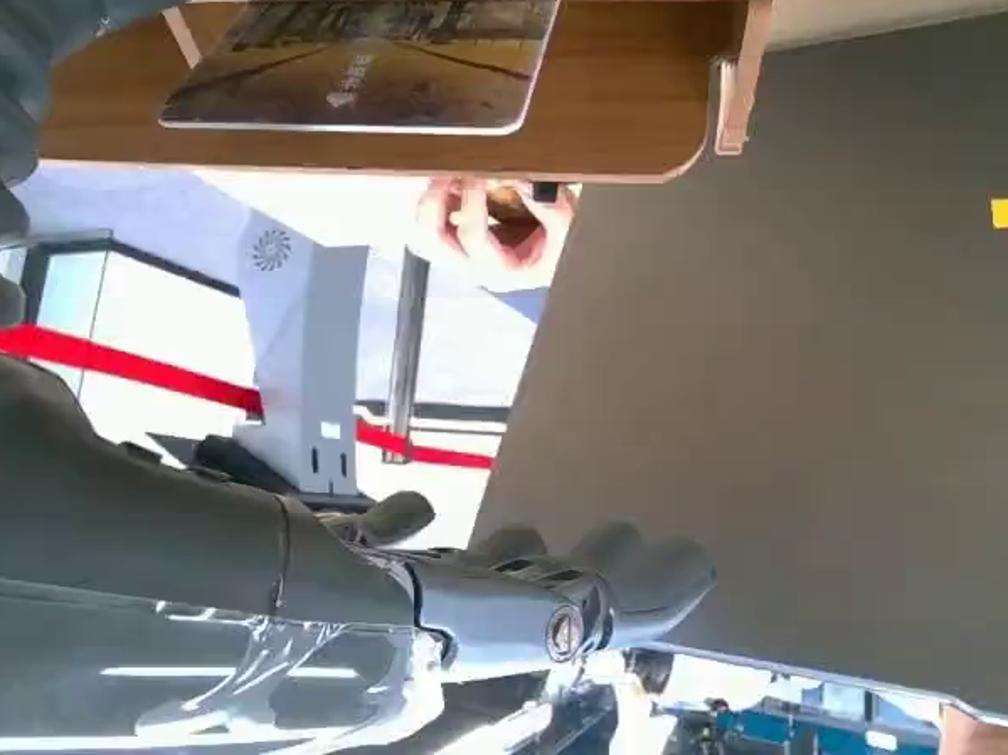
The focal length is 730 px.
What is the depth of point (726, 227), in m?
0.261
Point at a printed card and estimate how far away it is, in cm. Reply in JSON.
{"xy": [366, 61], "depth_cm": 11.4}
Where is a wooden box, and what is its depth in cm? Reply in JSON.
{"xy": [611, 131], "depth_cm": 14.2}
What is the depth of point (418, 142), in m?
0.146
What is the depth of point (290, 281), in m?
1.419
